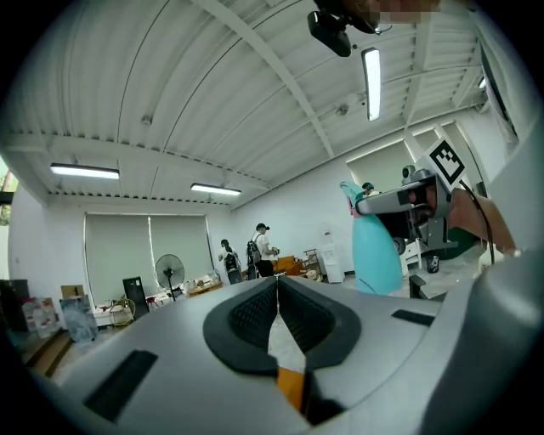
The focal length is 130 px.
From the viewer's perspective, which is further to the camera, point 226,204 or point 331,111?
point 226,204

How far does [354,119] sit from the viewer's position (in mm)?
1732

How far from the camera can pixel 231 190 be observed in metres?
2.759

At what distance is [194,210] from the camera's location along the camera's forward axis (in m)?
3.544

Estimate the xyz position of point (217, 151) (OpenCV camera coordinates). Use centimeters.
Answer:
(-96.2, -108.0, 192.6)

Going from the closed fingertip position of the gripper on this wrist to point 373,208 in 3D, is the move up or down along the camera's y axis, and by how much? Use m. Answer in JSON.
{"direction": "up", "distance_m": 0.062}

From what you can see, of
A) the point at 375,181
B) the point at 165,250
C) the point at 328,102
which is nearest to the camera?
the point at 328,102

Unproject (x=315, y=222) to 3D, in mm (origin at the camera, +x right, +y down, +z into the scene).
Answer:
(1023, 166, 3054)

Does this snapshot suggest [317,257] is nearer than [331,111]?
No

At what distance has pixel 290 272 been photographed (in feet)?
8.757

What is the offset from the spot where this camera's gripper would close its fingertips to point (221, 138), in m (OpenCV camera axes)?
(-0.802, -1.222, 1.566)

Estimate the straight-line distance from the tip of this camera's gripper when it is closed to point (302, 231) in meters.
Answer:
3.230

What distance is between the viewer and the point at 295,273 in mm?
2746

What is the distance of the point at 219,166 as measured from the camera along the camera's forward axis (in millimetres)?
2332

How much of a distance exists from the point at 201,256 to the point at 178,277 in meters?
1.180

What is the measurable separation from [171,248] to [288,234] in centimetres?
323.4

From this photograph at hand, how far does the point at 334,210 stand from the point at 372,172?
1.264 meters

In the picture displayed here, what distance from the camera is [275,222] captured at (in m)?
3.663

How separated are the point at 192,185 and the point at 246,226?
2453 millimetres

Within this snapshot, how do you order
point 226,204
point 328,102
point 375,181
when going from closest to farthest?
point 328,102
point 375,181
point 226,204

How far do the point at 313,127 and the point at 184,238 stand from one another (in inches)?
162.04

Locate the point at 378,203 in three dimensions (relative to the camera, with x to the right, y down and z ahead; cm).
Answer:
(12.4, -1.4, 12.7)

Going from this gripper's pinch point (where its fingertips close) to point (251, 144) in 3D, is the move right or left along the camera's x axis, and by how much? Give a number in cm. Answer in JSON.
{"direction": "left", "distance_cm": 39.9}

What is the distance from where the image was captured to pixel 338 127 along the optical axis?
193.0cm

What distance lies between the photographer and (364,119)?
5.652 ft

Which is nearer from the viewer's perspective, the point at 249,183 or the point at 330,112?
the point at 330,112

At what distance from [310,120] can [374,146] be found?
6.505ft
